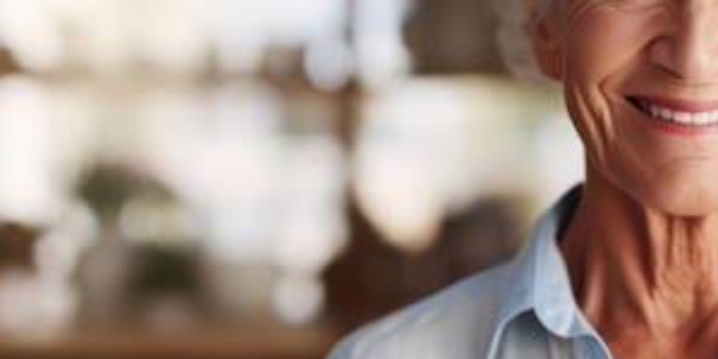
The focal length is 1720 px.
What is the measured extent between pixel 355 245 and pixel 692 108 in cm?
302

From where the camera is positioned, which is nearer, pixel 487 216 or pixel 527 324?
pixel 527 324

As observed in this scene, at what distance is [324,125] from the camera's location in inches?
193

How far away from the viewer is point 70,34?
4453 mm

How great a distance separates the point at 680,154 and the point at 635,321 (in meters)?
0.18

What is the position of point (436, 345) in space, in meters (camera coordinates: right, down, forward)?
(0.07, 0.14, 1.47)

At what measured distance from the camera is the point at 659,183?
4.46 ft

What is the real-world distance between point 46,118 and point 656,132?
372 centimetres

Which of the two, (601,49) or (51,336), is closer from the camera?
(601,49)

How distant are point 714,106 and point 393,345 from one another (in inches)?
13.6

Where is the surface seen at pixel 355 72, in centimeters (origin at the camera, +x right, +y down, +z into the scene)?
(-1, -27, 430)

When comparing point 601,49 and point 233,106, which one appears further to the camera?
point 233,106

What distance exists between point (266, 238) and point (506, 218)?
0.78 meters

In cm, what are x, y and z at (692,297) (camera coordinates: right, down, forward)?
(28, 10, 144)

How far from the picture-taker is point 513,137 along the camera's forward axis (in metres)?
4.68

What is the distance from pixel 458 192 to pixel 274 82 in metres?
0.67

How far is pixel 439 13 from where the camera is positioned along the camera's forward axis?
432 centimetres

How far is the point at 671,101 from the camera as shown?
1.33m

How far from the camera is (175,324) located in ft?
14.1

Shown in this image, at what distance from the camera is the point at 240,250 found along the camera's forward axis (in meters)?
4.80

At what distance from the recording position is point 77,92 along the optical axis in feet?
14.3
